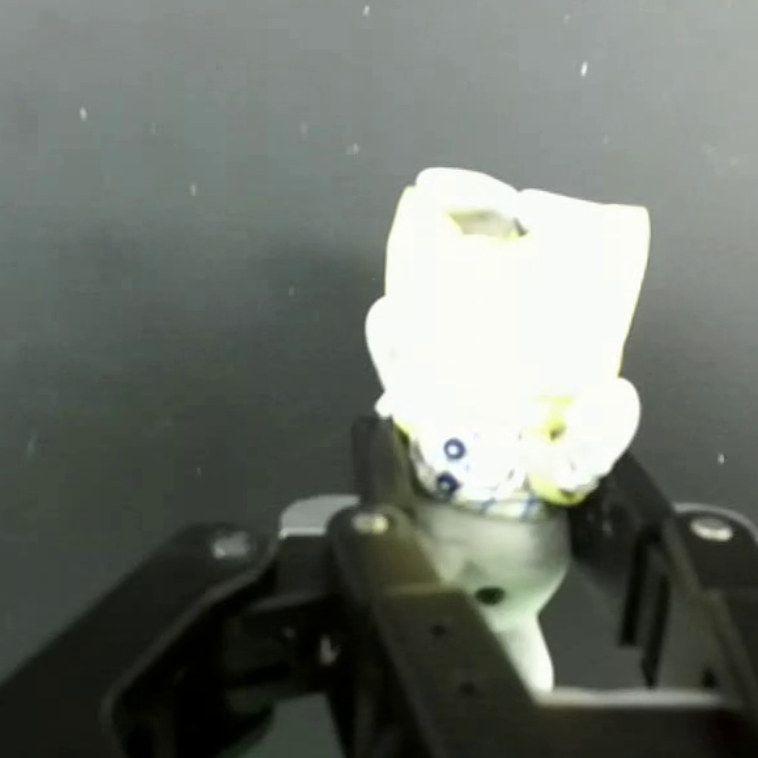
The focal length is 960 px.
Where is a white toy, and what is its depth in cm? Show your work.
Pixel: (515, 264)
Endpoints: (377, 403), (620, 455)
Apparent span = √((620 − 377)² + (455 − 403)²) = 249 px
True span ≈ 4.1 cm
Distance from the camera = focal length × true span ÷ apparent span = 960 × 4.1 ÷ 249 = 15.8 cm
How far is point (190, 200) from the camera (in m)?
0.223
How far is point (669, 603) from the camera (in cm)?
12.3
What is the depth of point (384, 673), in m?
0.095
